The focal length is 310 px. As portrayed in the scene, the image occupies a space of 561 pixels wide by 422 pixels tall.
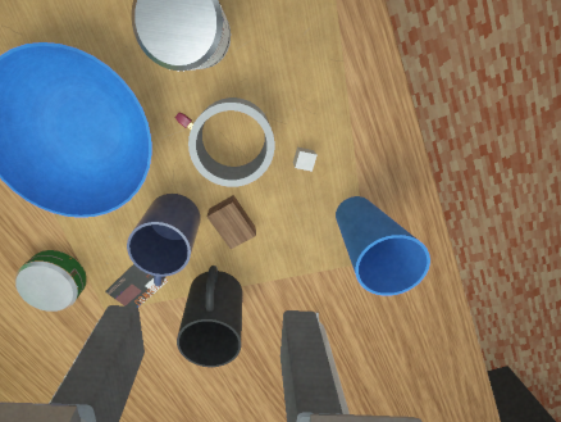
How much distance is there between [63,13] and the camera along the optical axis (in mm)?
276

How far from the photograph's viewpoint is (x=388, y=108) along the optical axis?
14.30 inches

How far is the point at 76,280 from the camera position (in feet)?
1.297

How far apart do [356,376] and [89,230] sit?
49.1 centimetres

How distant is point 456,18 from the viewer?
104.3 cm

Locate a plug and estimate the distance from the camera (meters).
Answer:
(183, 121), 0.336 meters

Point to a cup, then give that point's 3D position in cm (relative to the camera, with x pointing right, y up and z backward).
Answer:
[384,258], at (11.5, -5.0, -37.5)

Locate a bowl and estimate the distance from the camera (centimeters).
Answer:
(62,130), 32.6 centimeters

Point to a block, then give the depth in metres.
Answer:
(304, 159), 0.359 metres

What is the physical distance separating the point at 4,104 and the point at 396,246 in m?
0.458

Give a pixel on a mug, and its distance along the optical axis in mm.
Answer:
(162, 241), 395 mm

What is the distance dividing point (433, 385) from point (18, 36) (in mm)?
783

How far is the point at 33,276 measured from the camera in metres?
0.377

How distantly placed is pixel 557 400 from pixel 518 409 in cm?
53.2

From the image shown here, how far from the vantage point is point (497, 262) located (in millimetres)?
1527

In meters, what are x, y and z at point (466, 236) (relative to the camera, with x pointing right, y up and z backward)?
(0.782, -0.091, -1.448)

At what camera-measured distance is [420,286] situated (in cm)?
48.9

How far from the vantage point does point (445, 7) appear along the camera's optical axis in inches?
40.25

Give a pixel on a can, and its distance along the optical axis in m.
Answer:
[179,21], 0.196 m

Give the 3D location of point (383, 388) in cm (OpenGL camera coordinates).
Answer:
(16.9, -29.5, -58.4)
